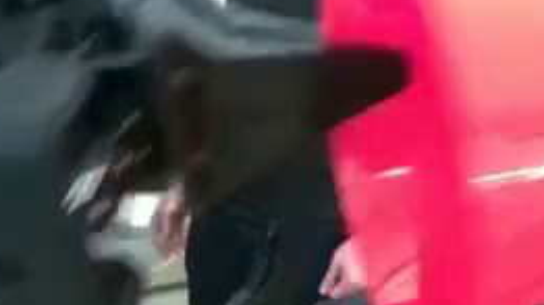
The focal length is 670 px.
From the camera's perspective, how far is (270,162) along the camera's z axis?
212 millimetres

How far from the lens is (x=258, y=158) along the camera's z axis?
209 millimetres

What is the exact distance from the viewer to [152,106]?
0.183 meters

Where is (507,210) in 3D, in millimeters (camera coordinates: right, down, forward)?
(47, 11, 129)

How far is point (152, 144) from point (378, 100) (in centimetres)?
7.1

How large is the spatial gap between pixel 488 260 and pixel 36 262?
3.68 inches

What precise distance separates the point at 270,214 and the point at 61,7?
54.6 cm

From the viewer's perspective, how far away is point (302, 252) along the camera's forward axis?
0.761 meters

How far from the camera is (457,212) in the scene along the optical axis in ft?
0.429

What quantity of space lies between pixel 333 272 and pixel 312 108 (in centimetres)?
61.0

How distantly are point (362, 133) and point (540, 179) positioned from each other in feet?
0.299

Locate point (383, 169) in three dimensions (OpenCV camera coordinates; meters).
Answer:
(0.036, 0.005, 0.213)

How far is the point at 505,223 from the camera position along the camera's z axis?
0.422ft

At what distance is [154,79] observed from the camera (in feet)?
0.594

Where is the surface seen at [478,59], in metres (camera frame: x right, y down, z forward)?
(0.042, -0.019, 0.132)

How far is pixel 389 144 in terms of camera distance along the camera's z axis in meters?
0.214

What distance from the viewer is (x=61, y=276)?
150 mm
